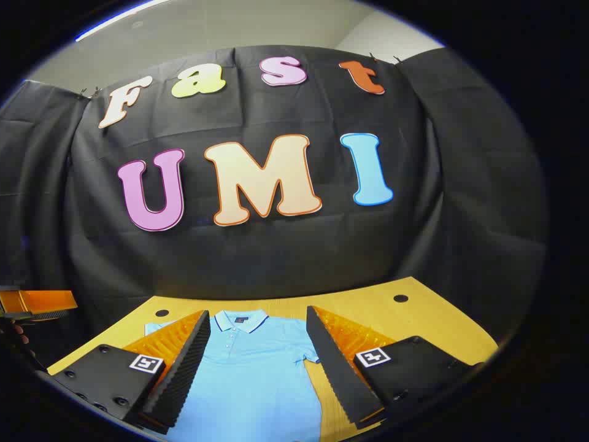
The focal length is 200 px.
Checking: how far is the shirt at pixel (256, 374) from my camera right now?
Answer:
around 0.303 m
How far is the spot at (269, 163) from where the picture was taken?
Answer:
around 0.632 m
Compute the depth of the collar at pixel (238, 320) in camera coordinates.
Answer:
around 0.533 m
